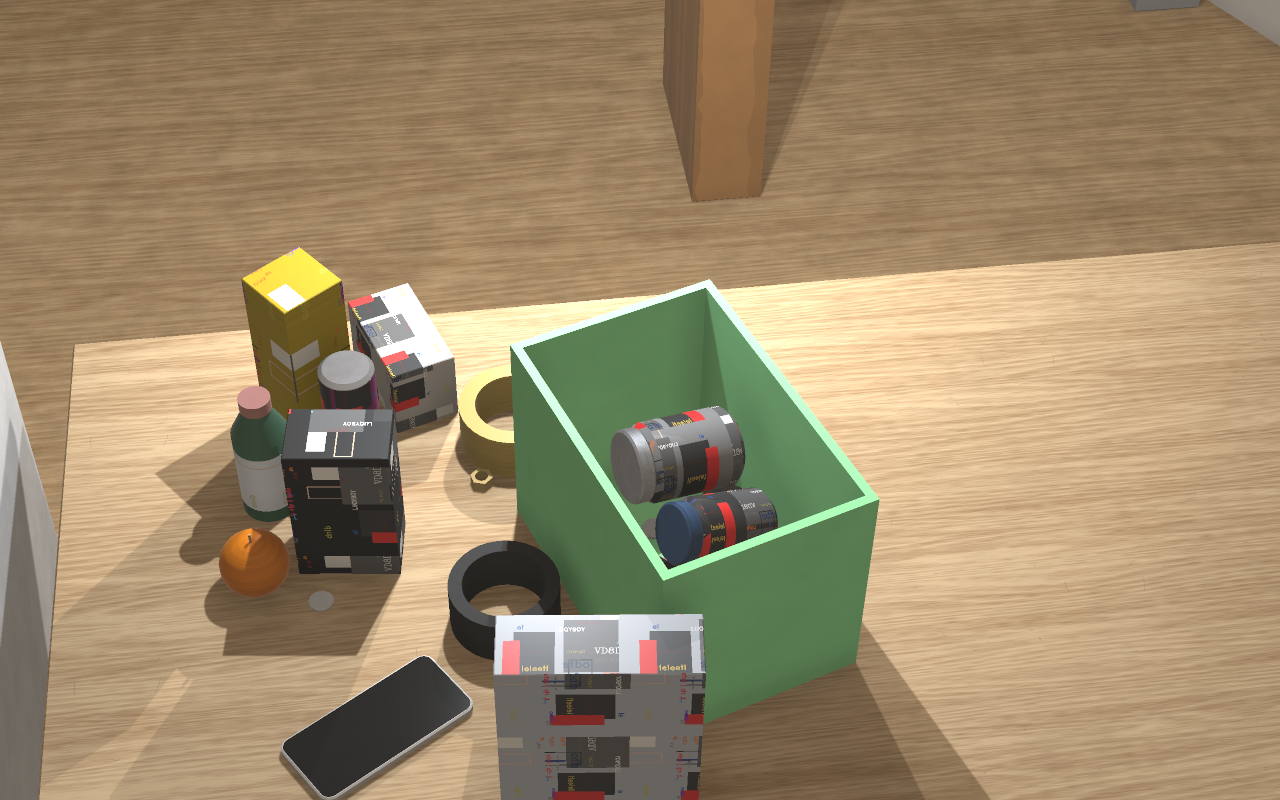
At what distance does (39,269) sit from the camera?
11.278 feet

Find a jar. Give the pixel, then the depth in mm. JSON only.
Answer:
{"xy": [677, 455], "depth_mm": 1792}

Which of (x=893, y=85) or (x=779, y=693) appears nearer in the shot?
(x=779, y=693)

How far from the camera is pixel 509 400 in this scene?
204.1cm

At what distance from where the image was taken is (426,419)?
2.031 metres

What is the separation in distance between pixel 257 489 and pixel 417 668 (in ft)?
0.800

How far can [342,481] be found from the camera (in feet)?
5.926

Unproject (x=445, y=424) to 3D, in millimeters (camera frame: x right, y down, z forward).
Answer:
(-195, 25, 2036)

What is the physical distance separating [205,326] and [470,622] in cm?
167.2

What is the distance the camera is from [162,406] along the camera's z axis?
6.719 feet

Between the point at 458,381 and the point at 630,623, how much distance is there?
0.544 m

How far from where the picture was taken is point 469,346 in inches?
83.28

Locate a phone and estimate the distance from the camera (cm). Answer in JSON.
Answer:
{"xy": [376, 728], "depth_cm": 176.6}

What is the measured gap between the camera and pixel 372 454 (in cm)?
179.0

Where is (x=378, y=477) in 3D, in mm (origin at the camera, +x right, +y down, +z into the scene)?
(-232, 69, 1803)

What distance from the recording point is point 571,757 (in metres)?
1.646

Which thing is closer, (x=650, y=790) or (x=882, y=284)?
(x=650, y=790)

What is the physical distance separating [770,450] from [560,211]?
5.852ft

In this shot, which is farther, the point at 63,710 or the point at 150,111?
the point at 150,111
